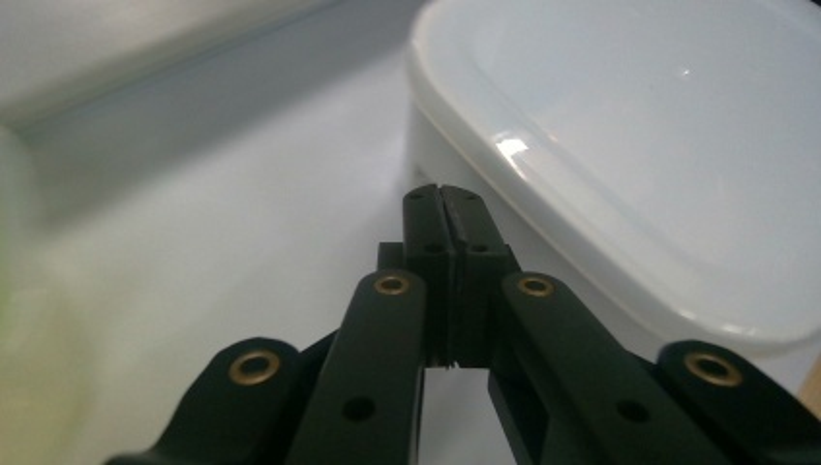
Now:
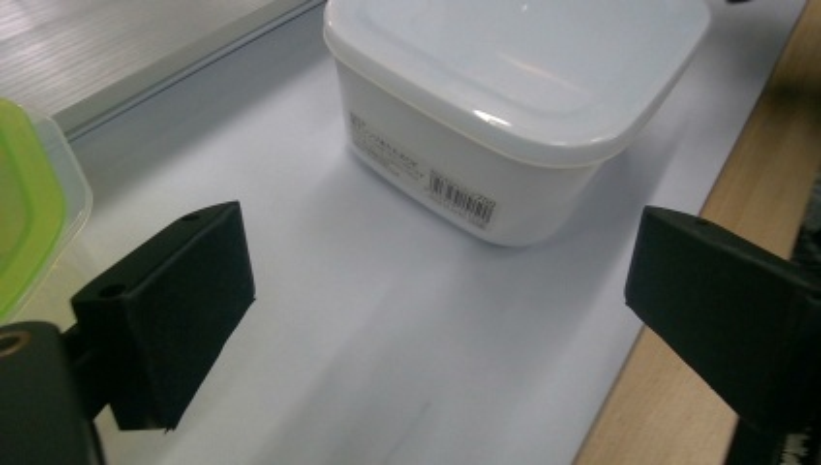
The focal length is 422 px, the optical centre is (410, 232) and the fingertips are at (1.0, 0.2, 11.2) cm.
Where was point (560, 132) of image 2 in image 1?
[703, 301]
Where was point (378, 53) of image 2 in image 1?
[472, 117]
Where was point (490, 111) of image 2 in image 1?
[612, 238]
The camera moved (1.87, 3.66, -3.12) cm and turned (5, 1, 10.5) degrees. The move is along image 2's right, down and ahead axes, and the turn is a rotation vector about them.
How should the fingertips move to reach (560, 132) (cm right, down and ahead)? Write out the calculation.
In image 1: (703, 301)
Lens distortion: small
Without the rotation = (703, 301) rotated by (-5, -1, -10.5) degrees = (707, 284)
Disparity in y = 284 - 132 = 152 px
Pixels from centre = 284 - 232 = 52 px
Depth = (focal length · move down - pixels from centre · move ahead) / disparity = (422 · 3.66 - 52 · (-3.12)) / 152 = (1544.52 - (-162.24)) / 152 = 1706.76 / 152 = 11.2 cm
Right of the camera = (x - centre x) · depth / focal length = (560 - 410) · 11.2 / 422 = 4.0 cm
Down from the camera = (y - centre y) · depth / focal length = (132 - 232) · 11.2 / 422 = -2.7 cm
Offset = (right, down, depth) - fingertips = (4.0, -2.7, 11.2) - (1.0, 0.2, 11.2) = (3.0, -2.9, 0.0) cm
Between the fingers? no
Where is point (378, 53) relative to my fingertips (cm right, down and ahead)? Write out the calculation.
In image 1: (472, 117)
Lens distortion: small
Without the rotation = (472, 117) rotated by (-5, -1, -10.5) degrees = (445, 147)
Disparity in y = 147 - 53 = 94 px
Pixels from centre = 147 - 232 = -85 px
Depth = (focal length · move down - pixels from centre · move ahead) / disparity = (422 · 3.66 - (-85) · (-3.12)) / 94 = (1544.52 - 265.2) / 94 = 1279.32 / 94 = 13.6 cm
Right of the camera = (x - centre x) · depth / focal length = (378 - 410) · 13.6 / 422 = -1.0 cm
Down from the camera = (y - centre y) · depth / focal length = (53 - 232) · 13.6 / 422 = -5.8 cm
Offset = (right, down, depth) - fingertips = (-1.0, -5.8, 13.6) - (1.0, 0.2, 11.2) = (-2.0, -6.0, 2.4) cm
Between the fingers? no
